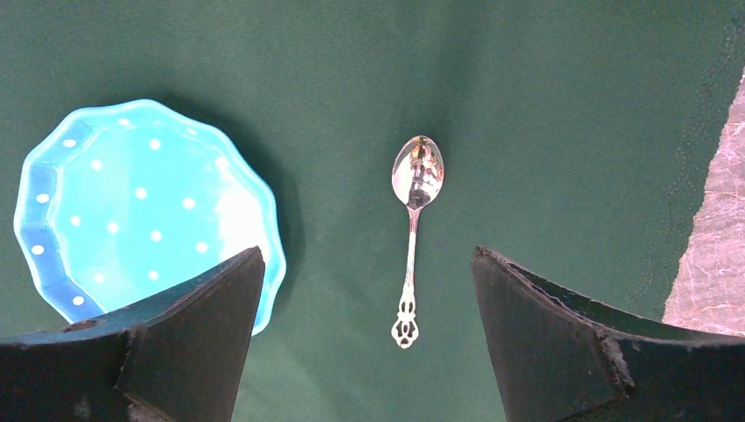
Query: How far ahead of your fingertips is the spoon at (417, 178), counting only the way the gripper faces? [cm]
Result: 9.1
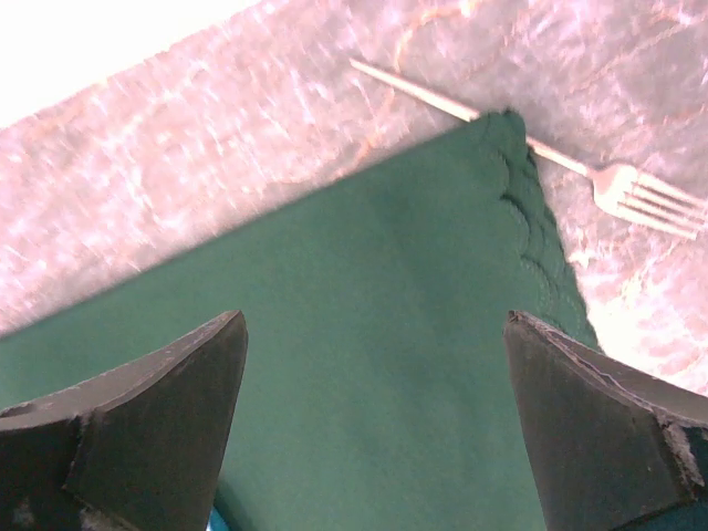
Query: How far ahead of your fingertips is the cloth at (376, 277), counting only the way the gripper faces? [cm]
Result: 10.7
